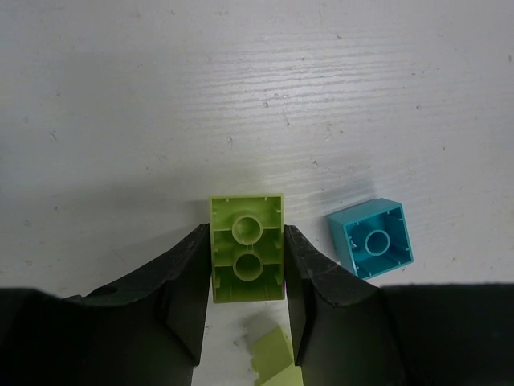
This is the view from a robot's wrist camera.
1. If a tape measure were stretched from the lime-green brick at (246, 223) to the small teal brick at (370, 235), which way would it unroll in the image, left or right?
right
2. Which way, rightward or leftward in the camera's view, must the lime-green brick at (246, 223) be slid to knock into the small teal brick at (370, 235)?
rightward
